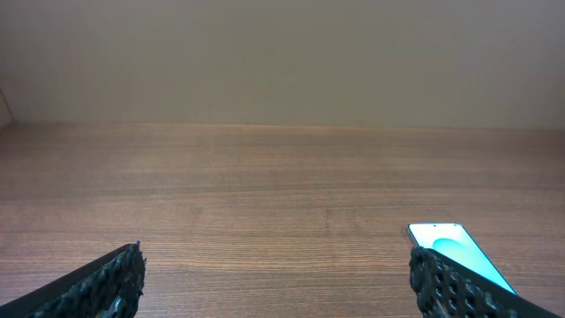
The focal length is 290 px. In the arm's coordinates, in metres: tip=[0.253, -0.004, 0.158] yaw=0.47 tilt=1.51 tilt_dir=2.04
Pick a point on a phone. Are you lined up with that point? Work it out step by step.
Phone: at (446, 238)
Spot straight below the gripper: below the image
Gap right in the image ≈ 0.200 m
Gap up in the image ≈ 0.181 m
Image right, in the arm's axes = (cos(yaw), sin(yaw)) = (cos(0.47), sin(0.47)) = (0.892, 0.453)
Image up, in the arm's axes = (-sin(yaw), cos(yaw)) = (-0.453, 0.892)
Move = gap right × image right + gap up × image up = 0.200 × (0.892, 0.453) + 0.181 × (-0.453, 0.892) = (0.096, 0.252) m
Target = tip + move = (0.253, -0.004) + (0.096, 0.252) = (0.349, 0.248) m
Distance to move = √(0.096² + 0.252²) = 0.270 m
Lined up (within 0.02 m)? 0.270 ≥ 0.02, so no
